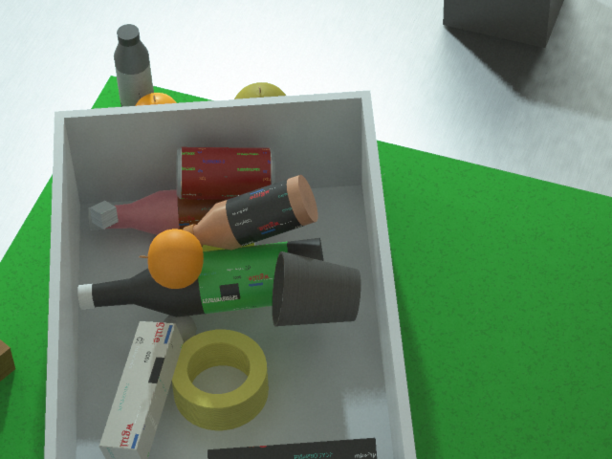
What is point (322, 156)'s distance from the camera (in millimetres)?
2399

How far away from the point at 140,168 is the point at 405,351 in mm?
427

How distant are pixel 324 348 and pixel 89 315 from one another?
0.992ft

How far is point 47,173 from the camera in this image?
3398mm

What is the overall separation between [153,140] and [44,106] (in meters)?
1.200

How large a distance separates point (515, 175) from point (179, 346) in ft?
1.773

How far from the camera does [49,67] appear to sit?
140.78 inches

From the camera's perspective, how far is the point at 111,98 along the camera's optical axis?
256.8 cm

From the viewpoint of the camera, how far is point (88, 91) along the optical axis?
3531 mm

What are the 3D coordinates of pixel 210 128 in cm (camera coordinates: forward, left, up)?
(234.5, 12.1, 12.9)

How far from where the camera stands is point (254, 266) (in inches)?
87.09

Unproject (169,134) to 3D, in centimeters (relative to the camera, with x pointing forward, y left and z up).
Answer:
(234.8, 17.4, 12.2)

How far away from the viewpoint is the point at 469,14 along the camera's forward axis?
357.0 centimetres

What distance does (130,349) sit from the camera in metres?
2.184

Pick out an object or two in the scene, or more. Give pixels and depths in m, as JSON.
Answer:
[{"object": "can", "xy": [222, 171], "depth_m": 2.302}]

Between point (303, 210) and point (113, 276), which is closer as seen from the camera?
point (303, 210)

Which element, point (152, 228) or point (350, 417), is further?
point (152, 228)
